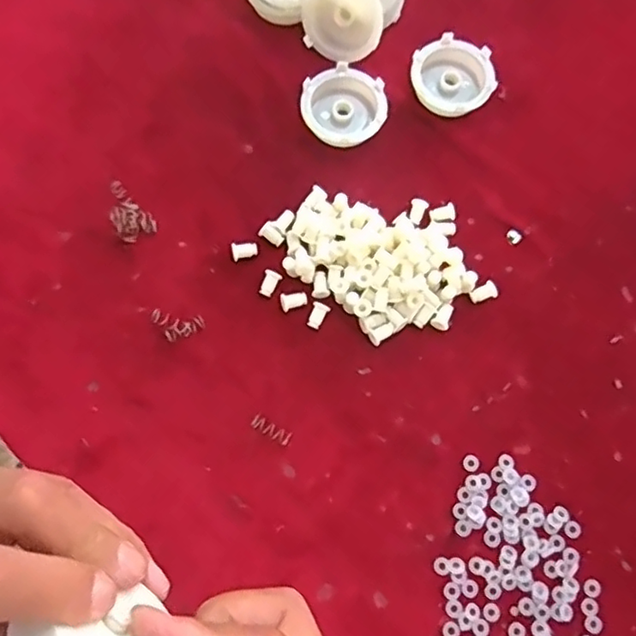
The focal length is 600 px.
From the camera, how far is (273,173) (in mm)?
412

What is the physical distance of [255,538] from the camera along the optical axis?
0.347 metres

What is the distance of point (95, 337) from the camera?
37.8 cm

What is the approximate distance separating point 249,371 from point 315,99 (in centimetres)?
19.7

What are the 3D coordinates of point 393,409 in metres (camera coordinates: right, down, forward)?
(0.047, 0.057, 0.372)

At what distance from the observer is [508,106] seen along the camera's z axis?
1.408 ft

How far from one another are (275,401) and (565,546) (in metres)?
0.191

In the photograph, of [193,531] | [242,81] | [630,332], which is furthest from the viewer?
[242,81]

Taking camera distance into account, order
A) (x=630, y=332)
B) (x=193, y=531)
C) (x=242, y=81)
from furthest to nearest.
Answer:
1. (x=242, y=81)
2. (x=630, y=332)
3. (x=193, y=531)

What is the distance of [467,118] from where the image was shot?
42.5 centimetres

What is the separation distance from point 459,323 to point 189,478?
0.639 feet

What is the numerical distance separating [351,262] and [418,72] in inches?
6.13

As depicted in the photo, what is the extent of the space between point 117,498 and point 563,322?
29.8 cm

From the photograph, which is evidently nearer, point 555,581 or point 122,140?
point 555,581

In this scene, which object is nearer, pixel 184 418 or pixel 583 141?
pixel 184 418

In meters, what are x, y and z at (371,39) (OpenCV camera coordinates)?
(0.038, -0.196, 0.422)

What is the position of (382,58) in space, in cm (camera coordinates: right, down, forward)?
(4.6, -18.5, 42.6)

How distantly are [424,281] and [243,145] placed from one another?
16.2cm

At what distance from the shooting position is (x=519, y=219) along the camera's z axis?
0.408 m

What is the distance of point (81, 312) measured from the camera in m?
0.383

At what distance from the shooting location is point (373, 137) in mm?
417

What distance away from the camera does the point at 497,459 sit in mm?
365
